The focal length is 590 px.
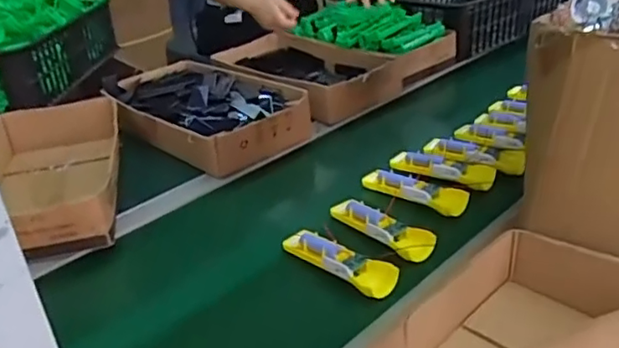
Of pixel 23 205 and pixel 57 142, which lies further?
pixel 57 142

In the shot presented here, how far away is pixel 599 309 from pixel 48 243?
0.659 m

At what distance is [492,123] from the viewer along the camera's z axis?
3.310 feet

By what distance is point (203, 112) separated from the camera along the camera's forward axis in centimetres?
100.6

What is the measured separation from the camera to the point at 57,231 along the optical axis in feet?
2.514

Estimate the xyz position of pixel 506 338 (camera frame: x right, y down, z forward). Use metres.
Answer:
(0.200, 0.167, 0.602)

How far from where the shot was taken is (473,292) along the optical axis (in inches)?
25.44

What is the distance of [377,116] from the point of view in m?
1.161

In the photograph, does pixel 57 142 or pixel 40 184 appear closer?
pixel 40 184

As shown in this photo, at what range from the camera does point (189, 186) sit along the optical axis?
94.8 cm

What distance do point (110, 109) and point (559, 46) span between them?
76.8 cm

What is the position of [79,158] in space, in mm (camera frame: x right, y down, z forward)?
(-413, -29, 1064)

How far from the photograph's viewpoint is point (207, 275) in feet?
2.611

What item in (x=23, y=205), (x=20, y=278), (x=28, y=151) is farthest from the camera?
(x=28, y=151)

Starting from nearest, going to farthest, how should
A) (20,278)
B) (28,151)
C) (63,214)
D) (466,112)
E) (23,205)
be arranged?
(20,278), (63,214), (23,205), (28,151), (466,112)

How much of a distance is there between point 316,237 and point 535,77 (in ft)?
1.049

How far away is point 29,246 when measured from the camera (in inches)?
30.10

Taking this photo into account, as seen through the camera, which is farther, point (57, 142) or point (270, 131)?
point (57, 142)

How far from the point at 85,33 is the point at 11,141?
0.353 meters

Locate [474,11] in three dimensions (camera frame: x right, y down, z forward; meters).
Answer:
(0.338, -0.333, 1.228)

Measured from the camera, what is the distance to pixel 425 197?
82.5cm

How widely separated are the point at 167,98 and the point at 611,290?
0.779 meters

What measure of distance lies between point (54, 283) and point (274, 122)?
0.416m
